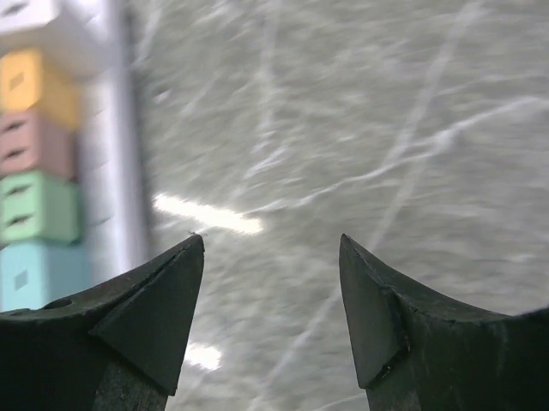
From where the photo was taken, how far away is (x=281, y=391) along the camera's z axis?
0.234 m

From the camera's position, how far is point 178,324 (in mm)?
117

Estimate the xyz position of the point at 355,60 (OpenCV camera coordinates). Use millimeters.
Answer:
(62, -120, 281)

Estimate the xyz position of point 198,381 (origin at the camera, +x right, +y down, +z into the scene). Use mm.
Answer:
(-59, 127, 239)

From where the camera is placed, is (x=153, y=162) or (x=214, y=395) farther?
(x=153, y=162)

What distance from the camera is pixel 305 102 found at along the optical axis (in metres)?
0.276

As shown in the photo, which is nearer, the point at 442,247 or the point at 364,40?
the point at 442,247

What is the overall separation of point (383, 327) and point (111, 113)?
9.82 inches

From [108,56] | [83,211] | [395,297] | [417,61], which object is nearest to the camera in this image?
[395,297]

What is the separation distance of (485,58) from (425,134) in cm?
8.6

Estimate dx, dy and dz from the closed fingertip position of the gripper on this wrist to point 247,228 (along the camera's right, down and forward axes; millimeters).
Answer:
(-20, 0, 110)

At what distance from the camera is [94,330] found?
6.6 centimetres

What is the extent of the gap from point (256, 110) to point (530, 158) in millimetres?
216

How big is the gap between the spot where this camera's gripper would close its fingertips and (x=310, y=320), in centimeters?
11.7

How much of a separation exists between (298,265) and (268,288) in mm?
28

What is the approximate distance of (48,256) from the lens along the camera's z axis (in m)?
0.196

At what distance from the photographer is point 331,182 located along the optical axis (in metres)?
0.262

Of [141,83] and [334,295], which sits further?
[141,83]

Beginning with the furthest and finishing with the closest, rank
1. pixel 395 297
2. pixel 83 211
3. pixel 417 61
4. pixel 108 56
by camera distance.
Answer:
pixel 417 61, pixel 108 56, pixel 83 211, pixel 395 297

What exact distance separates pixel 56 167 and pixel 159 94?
0.359 ft

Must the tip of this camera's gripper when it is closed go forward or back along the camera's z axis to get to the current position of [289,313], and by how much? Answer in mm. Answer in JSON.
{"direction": "forward", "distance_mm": 95}

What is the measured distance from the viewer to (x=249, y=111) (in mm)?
278

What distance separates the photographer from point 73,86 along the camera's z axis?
24.2 cm

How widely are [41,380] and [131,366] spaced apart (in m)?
0.027

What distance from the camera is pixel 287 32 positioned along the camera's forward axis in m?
0.291

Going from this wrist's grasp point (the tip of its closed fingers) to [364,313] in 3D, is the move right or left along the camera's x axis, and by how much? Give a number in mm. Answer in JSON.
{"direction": "right", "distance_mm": 30}

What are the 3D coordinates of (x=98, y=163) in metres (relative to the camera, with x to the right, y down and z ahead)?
(-0.133, -0.029, 0.244)
